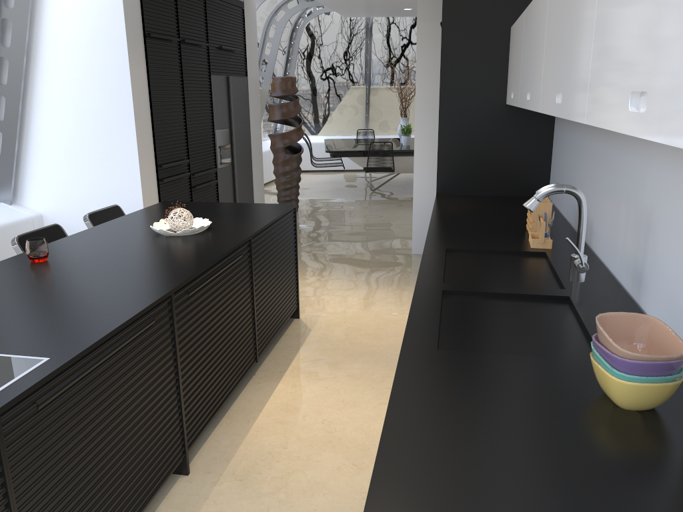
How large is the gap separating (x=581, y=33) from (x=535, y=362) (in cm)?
94

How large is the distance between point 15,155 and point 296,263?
2.64m

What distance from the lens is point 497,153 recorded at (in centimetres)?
433

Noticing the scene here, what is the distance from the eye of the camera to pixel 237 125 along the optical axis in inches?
264

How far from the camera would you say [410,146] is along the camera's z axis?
31.7 feet

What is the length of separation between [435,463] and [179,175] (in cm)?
466

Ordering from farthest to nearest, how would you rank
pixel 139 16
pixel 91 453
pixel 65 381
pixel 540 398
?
1. pixel 139 16
2. pixel 91 453
3. pixel 65 381
4. pixel 540 398

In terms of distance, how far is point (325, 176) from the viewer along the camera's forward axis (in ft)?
39.0

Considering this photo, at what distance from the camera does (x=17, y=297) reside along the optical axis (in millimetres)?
2288

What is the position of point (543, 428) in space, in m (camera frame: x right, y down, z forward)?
(0.47, 0.40, 1.36)

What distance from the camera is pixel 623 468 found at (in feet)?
3.99

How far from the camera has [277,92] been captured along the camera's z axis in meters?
7.80

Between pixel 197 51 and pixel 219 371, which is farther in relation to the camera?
pixel 197 51

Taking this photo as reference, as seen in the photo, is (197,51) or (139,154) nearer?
(139,154)

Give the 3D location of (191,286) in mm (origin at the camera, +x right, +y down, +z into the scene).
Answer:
(-651, 131, 2558)

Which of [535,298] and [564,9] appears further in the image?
[535,298]

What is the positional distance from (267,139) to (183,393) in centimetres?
973

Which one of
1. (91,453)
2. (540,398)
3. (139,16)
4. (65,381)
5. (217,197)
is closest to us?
(540,398)

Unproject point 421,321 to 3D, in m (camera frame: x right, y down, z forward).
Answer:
(0.27, 0.22, 2.01)

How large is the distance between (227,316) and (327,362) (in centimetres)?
91

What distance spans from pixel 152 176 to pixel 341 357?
244 cm

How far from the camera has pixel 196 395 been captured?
2.66 m

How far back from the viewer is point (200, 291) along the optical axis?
264cm
